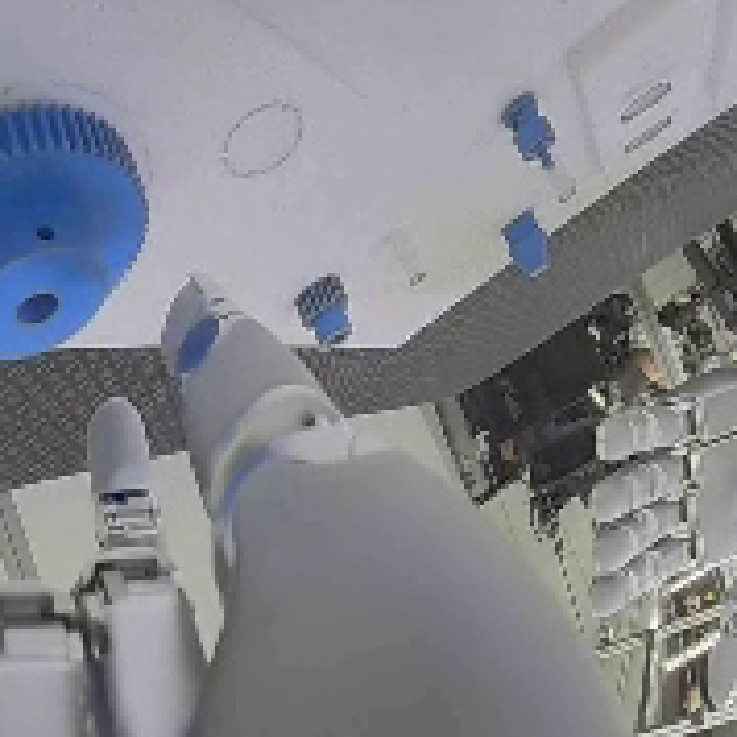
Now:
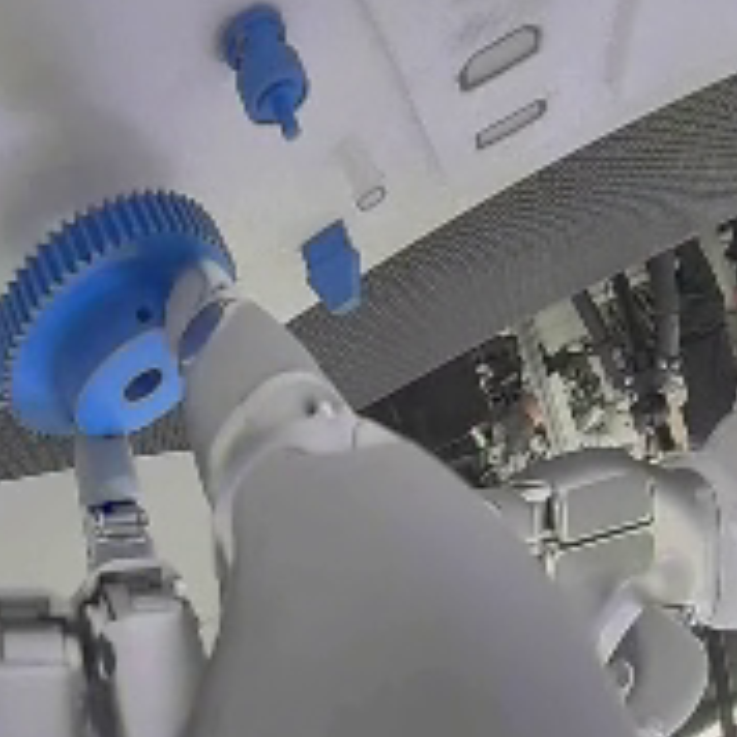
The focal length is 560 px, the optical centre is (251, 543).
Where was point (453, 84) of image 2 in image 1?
[617, 121]
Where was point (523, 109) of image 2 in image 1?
[657, 124]
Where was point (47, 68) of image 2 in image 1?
[425, 133]
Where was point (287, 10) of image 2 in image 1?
[542, 97]
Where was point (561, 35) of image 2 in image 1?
[680, 83]
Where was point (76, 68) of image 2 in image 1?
[436, 133]
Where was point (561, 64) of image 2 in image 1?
[680, 96]
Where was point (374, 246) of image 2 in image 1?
[555, 222]
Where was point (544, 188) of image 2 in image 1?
[665, 167]
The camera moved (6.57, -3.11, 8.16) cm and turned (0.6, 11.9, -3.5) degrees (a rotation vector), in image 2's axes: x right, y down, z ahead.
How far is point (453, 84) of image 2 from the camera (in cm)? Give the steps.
Match in image 1: (617, 121)
Lens distortion: too large to triangulate
Depth by eye ~ 12.2 cm
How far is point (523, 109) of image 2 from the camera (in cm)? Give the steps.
Match in image 1: (657, 124)
Lens distortion: too large to triangulate
Depth by eye ~ 14.2 cm
